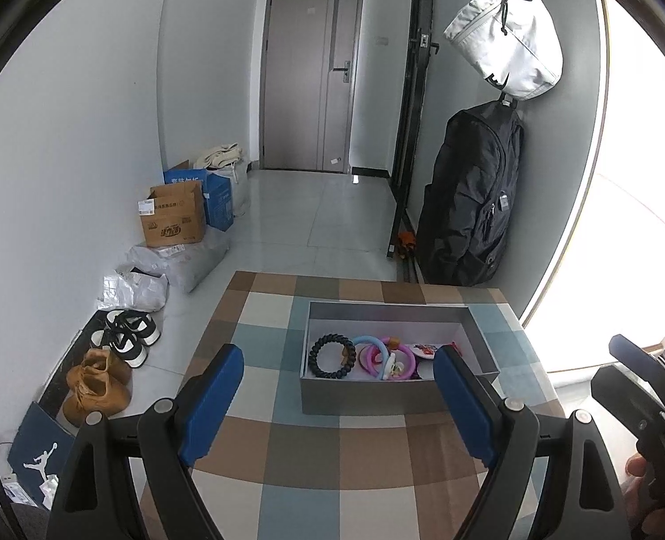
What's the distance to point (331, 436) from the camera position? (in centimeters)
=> Around 21.5 cm.
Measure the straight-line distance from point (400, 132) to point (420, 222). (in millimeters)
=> I get 1646 mm.
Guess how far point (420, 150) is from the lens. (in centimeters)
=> Depth: 126.0 cm.
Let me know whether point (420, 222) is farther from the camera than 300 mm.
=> yes
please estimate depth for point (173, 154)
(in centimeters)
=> Point (173, 154) sits about 117.8 cm away.
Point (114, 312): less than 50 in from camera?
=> yes
